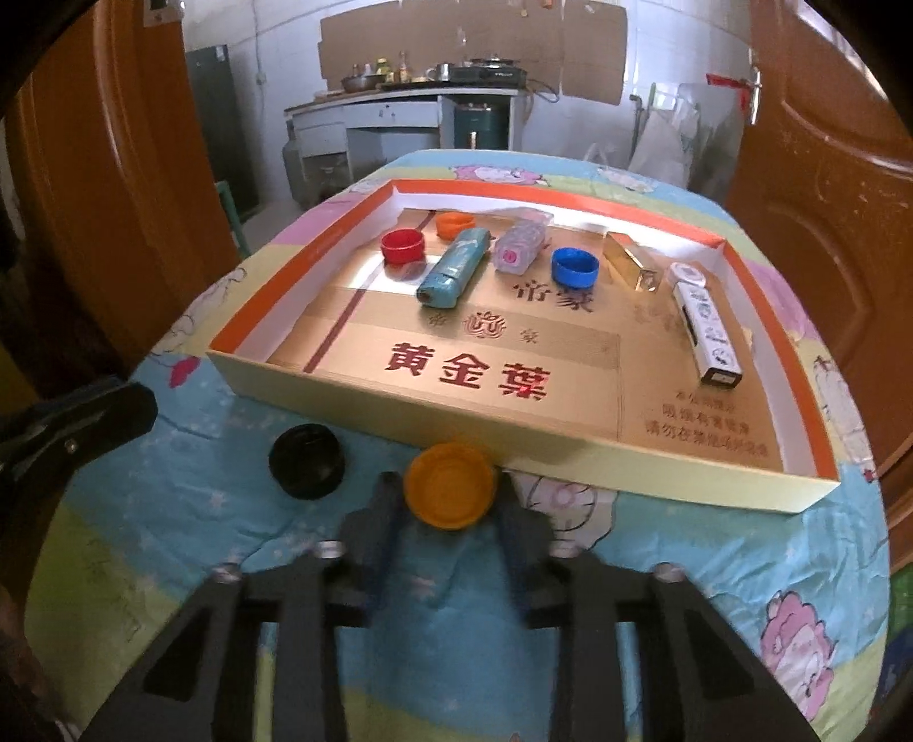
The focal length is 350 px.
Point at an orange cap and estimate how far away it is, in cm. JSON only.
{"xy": [448, 480], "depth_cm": 12.0}
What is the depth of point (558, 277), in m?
0.198
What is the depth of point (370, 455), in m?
0.138
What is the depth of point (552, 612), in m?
0.065
